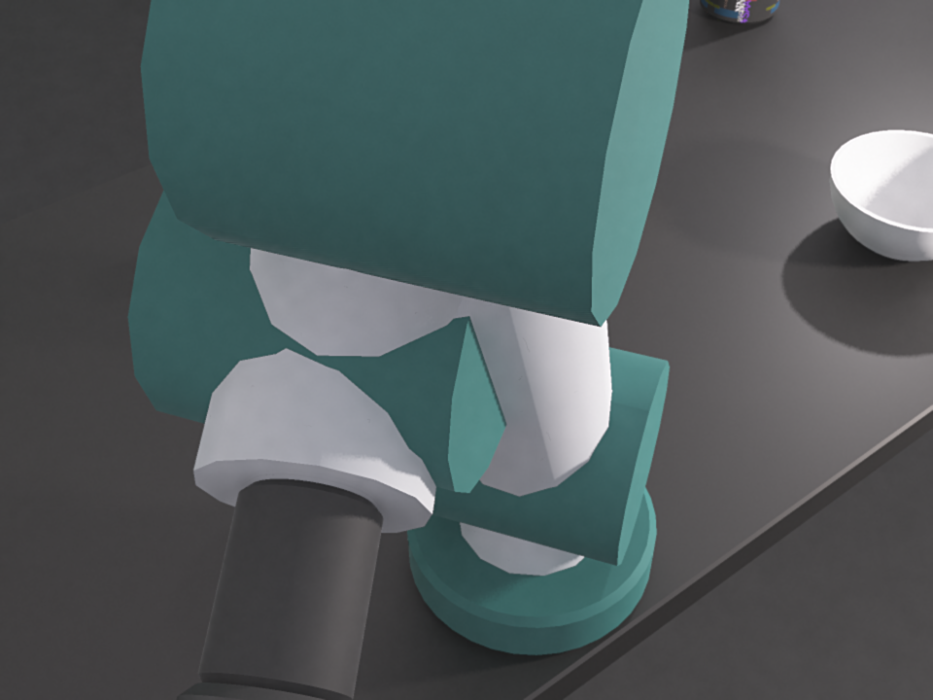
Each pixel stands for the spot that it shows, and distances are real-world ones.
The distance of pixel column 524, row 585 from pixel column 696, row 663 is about 88.2 cm.
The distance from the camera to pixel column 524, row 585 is 59.0 cm.
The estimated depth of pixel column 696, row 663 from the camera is 139.2 cm.
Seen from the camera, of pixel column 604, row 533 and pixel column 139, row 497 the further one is pixel column 139, row 497.
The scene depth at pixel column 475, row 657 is 59.9 cm.
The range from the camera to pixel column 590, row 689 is 137.0 cm.
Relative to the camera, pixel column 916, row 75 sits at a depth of 99.5 cm.
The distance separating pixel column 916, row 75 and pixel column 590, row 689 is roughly 79.3 cm.
